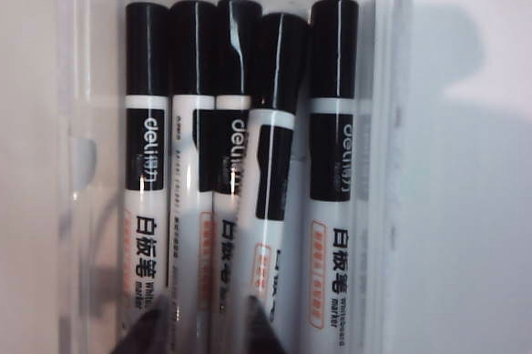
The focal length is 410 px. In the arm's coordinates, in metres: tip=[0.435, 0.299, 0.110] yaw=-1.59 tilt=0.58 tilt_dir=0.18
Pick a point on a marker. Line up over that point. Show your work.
Marker: at (334, 15)
Spot straight below the gripper: (231, 266)
Offset right in the picture ~ 0.029 m
Offset up in the picture ~ 0.079 m
Picture right, in the arm's axes = (cos(yaw), sin(yaw)) = (cos(-1.59), sin(-1.59)) = (-0.019, -1.000)
Picture up, in the arm's axes = (-sin(yaw), cos(yaw)) = (1.000, -0.019)
Move = offset right * picture right + offset up * picture up = 0.029 * (-0.019, -1.000) + 0.079 * (1.000, -0.019) = (0.078, -0.031) m
Target = tip + move = (0.435, 0.299) + (0.078, -0.031) = (0.513, 0.268) m
Length of the move = sqrt(0.078**2 + (-0.031)**2) = 0.084 m
Lined up before the move (within 0.02 m)? 0.084 >= 0.02, so no
